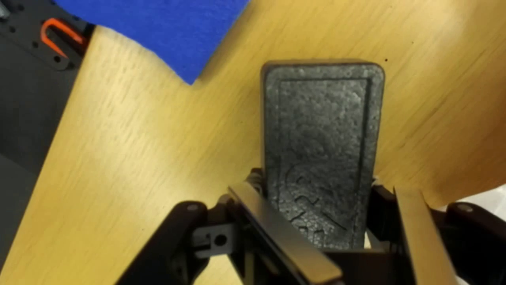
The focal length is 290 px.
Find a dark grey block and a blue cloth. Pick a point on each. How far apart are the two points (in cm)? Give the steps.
Dark grey block: pixel (322, 97), depth ≈ 12.2 cm
Blue cloth: pixel (180, 28), depth ≈ 15.4 cm
Gap across the image ≈ 8.0 cm
Depth gap = 15.4 − 12.2 = 3.2 cm
Distance = √(gap across the image² + depth gap²) = √(8.0² + 3.2²) = 8.6 cm
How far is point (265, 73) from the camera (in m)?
0.12
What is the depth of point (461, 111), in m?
0.18
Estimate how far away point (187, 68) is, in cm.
16.5
